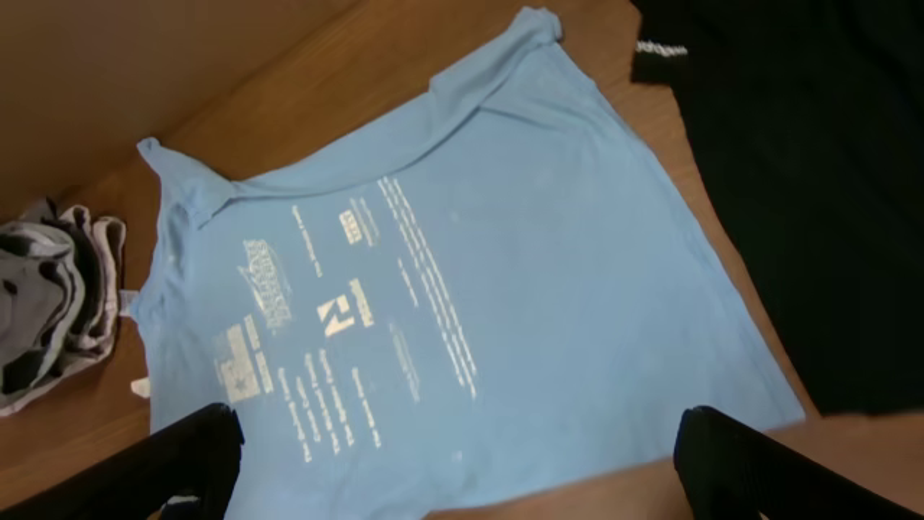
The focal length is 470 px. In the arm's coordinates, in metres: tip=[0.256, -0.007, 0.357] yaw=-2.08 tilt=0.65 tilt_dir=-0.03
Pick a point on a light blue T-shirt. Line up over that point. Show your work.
Light blue T-shirt: pixel (448, 301)
Where the gripper would land: (590, 348)
Offset right in the picture ~ -0.146 m
Offset up in the picture ~ 0.046 m
Picture right, in the arm's axes = (cos(yaw), sin(yaw)) = (cos(-2.08), sin(-2.08)) = (-0.487, -0.873)
Picture up, in the arm's axes = (-sin(yaw), cos(yaw)) = (0.873, -0.487)
Move = offset right * picture right + offset up * picture up = -0.146 * (-0.487, -0.873) + 0.046 * (0.873, -0.487) = (0.111, 0.105) m
Target = tip + move = (0.256, -0.007) + (0.111, 0.105) = (0.367, 0.098) m
Distance to move = sqrt(0.111**2 + 0.105**2) = 0.153 m
Lined up before moving (within 0.02 m)? 0.153 >= 0.02, so no
